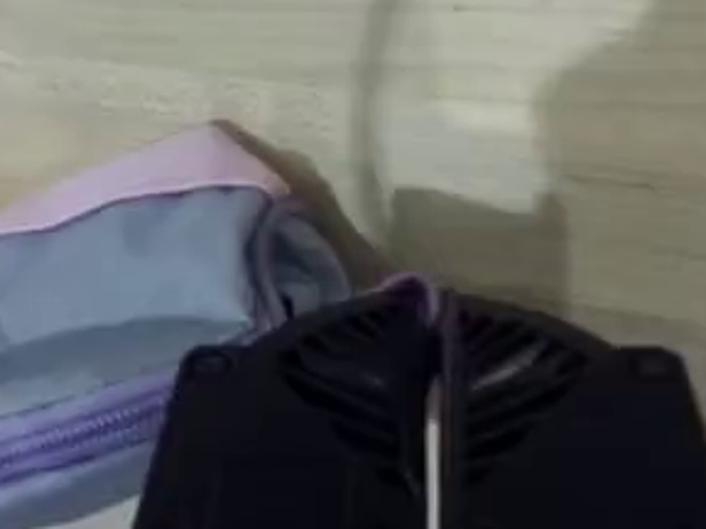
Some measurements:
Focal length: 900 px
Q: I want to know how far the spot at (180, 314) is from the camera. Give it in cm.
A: around 20.4 cm
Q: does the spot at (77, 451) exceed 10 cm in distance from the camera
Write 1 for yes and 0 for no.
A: 1
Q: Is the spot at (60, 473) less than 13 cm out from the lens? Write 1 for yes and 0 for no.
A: 0
